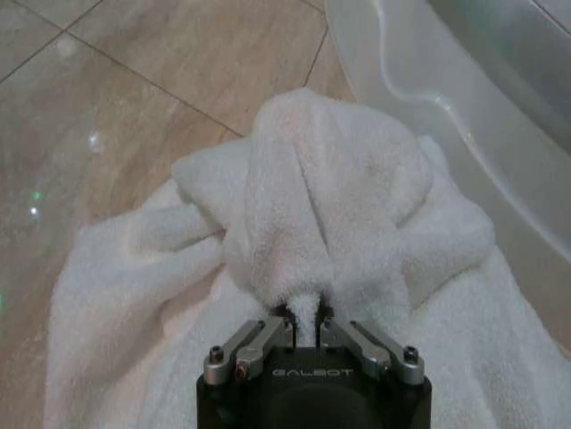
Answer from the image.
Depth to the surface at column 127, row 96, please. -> Looks like 0.404m.
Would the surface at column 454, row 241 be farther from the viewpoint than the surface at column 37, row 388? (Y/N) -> N
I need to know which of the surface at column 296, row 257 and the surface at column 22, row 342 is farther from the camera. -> The surface at column 22, row 342, it's more distant.
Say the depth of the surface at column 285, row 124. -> 0.190m from the camera.
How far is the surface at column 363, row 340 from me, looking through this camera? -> About 0.136m.
